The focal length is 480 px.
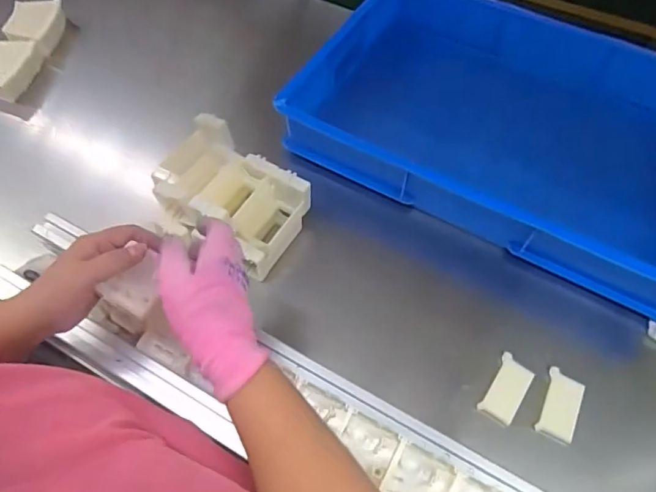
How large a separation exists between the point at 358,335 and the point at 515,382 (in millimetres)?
197

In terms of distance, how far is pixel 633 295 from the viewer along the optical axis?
60.0 cm

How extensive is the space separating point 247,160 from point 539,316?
1.503 feet

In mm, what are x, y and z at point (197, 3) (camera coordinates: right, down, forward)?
(-312, -577, 1140)

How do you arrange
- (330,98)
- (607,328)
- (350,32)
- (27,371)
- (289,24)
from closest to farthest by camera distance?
(27,371) < (607,328) < (350,32) < (330,98) < (289,24)

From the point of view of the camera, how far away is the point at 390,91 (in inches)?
34.96

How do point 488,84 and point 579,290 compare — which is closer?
point 579,290

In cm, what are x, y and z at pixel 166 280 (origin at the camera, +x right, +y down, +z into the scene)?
(-12.3, 2.6, 36.4)

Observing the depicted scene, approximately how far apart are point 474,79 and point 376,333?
1.850 feet

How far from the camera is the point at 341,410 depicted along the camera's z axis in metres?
0.417

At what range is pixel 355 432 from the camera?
411mm

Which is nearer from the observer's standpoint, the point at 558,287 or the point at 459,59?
the point at 558,287

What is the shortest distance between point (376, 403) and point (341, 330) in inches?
8.23

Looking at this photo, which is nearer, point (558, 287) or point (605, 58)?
point (558, 287)

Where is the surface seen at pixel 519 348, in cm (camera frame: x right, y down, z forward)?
(23.4, 12.5, 58.2)

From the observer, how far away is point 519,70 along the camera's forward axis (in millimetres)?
872

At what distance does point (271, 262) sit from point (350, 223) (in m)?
0.135

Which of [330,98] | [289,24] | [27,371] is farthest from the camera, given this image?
[289,24]

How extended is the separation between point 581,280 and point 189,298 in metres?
0.508

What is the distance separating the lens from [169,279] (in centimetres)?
36.4

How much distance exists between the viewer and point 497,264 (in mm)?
672

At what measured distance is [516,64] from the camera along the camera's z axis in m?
0.867

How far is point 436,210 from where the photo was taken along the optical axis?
68.5 cm
